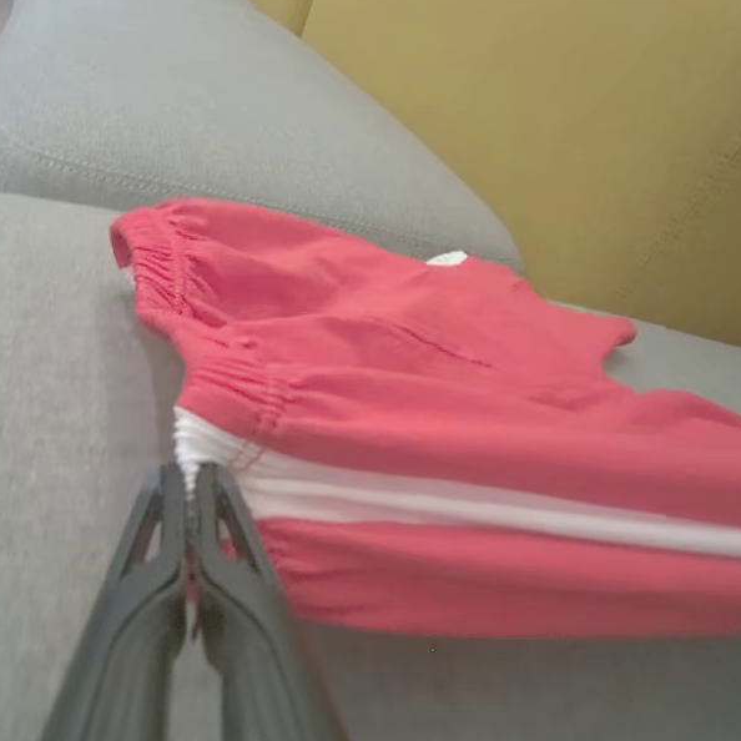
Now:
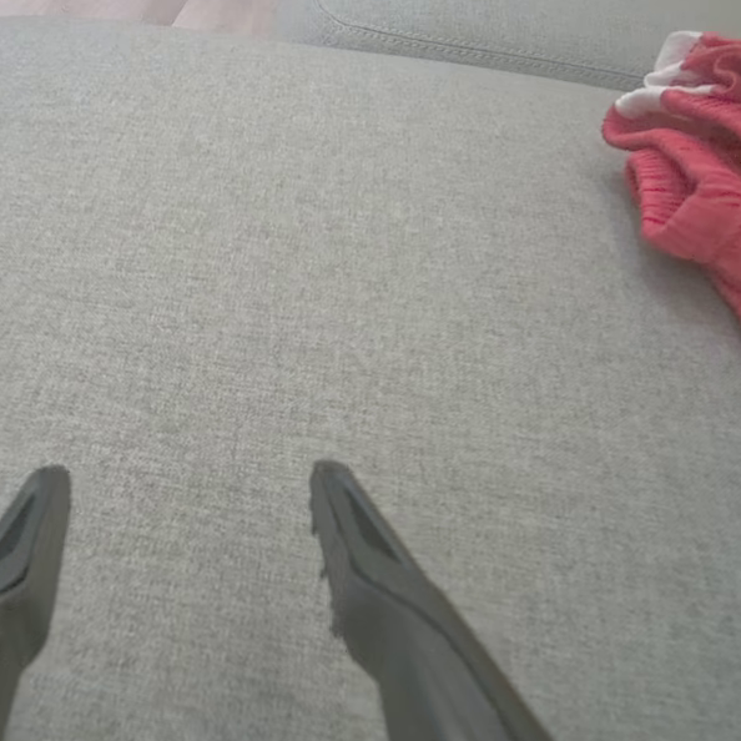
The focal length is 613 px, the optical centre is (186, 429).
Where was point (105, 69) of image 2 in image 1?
out of view
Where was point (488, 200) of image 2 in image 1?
[99, 434]
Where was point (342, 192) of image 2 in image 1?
out of view
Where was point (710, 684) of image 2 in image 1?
out of view
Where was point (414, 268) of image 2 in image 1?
out of view
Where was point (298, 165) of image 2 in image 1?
out of view
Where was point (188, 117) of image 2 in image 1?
out of view
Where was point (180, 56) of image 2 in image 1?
out of view
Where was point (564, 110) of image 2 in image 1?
hidden
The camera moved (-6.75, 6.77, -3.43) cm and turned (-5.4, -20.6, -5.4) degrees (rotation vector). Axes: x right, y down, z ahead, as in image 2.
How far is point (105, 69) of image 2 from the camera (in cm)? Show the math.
In image 1: out of view, so can't triangulate
Depth by eye ≈ 29.4 cm
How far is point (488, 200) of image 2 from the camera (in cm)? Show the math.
In image 1: (99, 434)
Lens distortion: small
Corrected for the turn = (99, 434) rotated by (5.4, 20.6, 5.4) degrees = (325, 377)
Shift in y = 377 - 200 = 177 px
Pixels from centre = 377 - 429 = -52 px
Depth = (focal length · move down - pixels from centre · move ahead) / shift = (613 · 6.77 - (-52) · (-3.43)) / 177 = (4150.01 - 178.36) / 177 = 3971.65 / 177 = 22.4 cm
